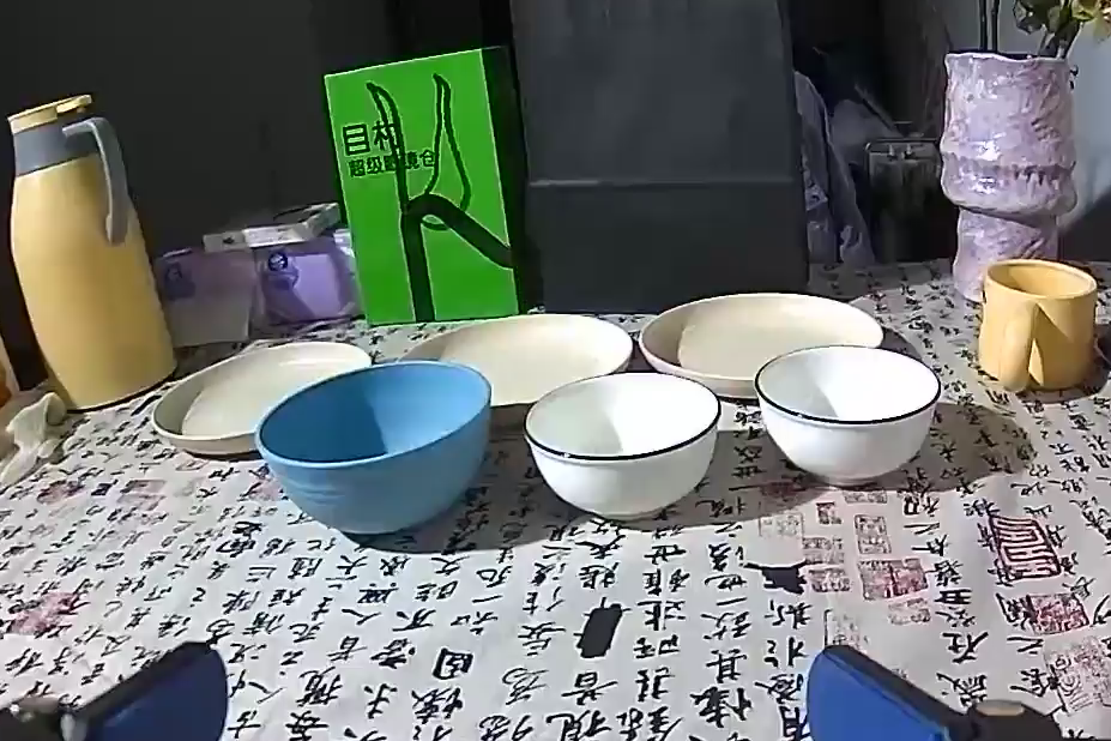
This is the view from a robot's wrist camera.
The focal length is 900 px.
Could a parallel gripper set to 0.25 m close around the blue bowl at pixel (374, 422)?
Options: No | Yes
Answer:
Yes
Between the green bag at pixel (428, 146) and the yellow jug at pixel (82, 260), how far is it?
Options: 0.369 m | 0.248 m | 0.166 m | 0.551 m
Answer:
0.369 m
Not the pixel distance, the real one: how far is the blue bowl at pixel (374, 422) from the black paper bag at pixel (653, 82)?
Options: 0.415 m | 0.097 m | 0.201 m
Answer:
0.415 m
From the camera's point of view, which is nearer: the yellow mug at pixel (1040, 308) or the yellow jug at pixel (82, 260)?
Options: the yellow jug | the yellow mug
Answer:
the yellow mug
